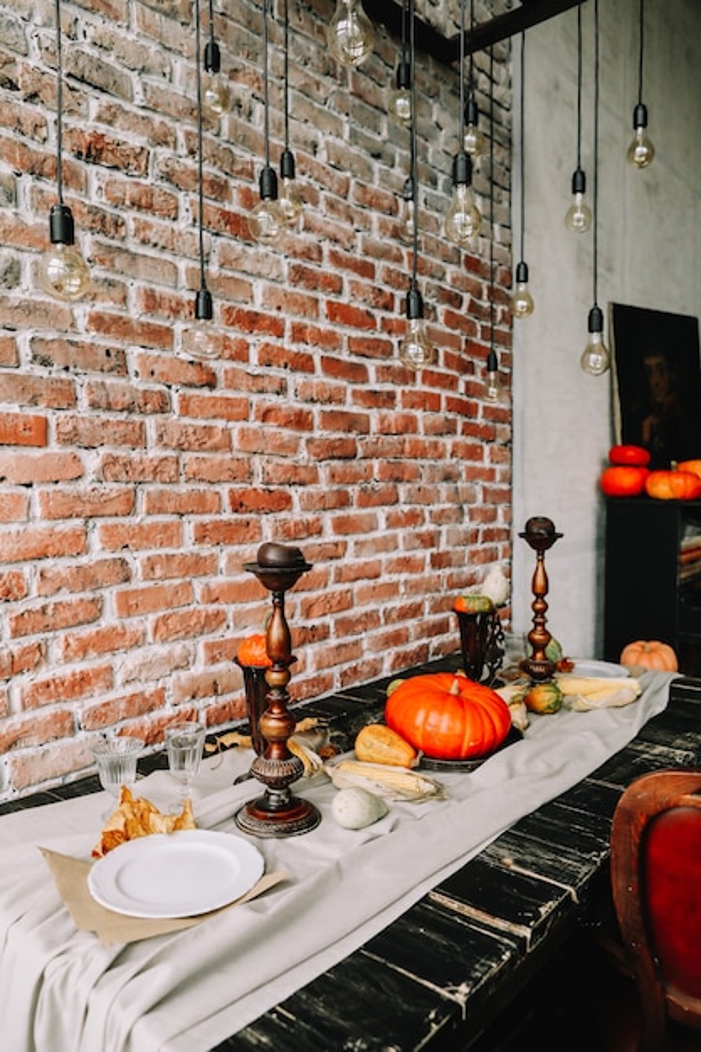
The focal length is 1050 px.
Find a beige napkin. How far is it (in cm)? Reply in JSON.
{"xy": [116, 921], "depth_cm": 132.0}
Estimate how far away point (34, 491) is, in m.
1.814
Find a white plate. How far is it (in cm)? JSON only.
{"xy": [175, 874], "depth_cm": 142.7}
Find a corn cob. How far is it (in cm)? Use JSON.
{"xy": [385, 780], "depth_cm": 172.6}
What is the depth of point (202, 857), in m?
1.471
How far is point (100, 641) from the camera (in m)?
1.929
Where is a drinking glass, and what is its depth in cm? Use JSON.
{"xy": [184, 753], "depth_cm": 162.7}
